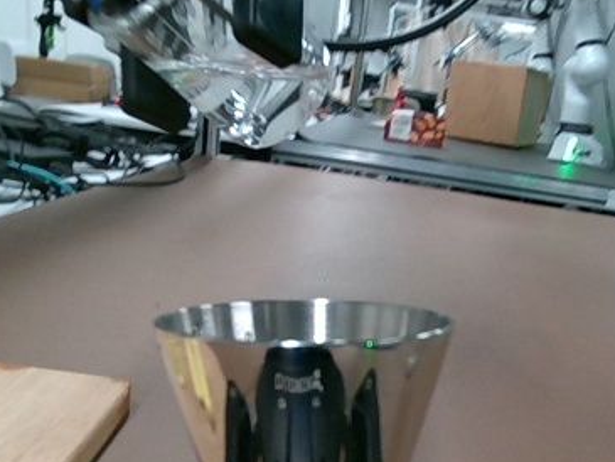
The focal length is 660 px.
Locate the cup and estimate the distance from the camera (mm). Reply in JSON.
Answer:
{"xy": [204, 363], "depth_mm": 100}

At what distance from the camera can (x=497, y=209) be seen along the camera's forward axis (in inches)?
46.24

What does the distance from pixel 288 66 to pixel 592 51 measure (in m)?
2.286

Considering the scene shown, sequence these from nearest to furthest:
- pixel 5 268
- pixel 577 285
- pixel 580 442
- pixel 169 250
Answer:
pixel 580 442 → pixel 5 268 → pixel 169 250 → pixel 577 285

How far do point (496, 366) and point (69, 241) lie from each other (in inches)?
16.78

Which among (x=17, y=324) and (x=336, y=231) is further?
(x=336, y=231)

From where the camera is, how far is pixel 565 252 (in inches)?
34.58

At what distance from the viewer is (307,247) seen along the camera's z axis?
2.433ft

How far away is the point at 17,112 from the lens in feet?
3.709

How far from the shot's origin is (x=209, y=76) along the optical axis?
0.326m

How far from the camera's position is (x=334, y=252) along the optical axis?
2.395ft

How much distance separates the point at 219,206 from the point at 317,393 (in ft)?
2.698

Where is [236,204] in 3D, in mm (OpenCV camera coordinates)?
(-96, -34, 922)

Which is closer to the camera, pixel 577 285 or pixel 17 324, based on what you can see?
pixel 17 324

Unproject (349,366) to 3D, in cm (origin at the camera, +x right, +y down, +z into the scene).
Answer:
(0.6, 2.0, 9.6)

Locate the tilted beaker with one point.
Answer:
(221, 68)

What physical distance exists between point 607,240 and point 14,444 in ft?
3.090

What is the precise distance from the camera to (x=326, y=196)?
109.2 centimetres

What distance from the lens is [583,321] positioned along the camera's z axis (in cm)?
58.9
